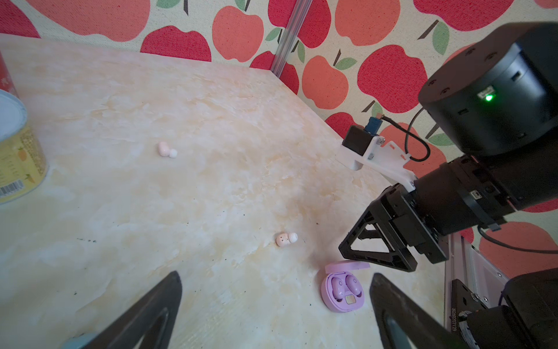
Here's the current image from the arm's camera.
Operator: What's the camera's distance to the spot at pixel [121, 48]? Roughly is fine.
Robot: Approximately 17 inches.
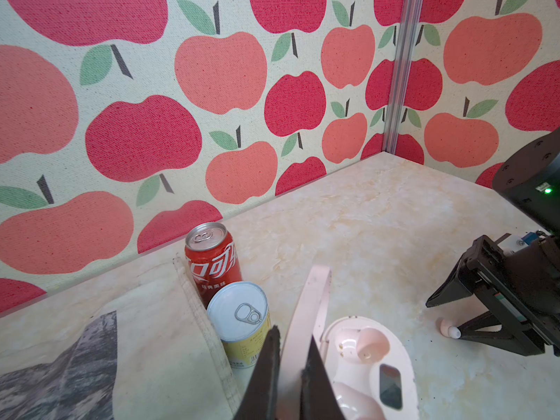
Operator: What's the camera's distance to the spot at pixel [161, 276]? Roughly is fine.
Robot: Approximately 15 inches.
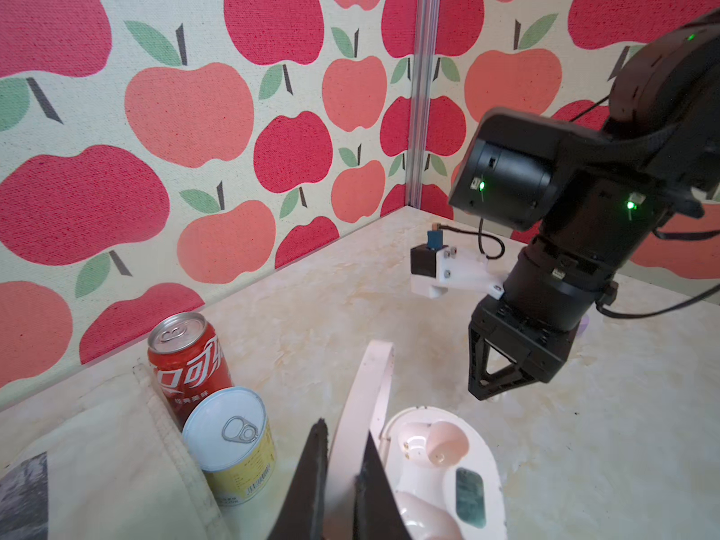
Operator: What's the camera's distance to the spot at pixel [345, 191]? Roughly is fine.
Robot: Approximately 28 inches.
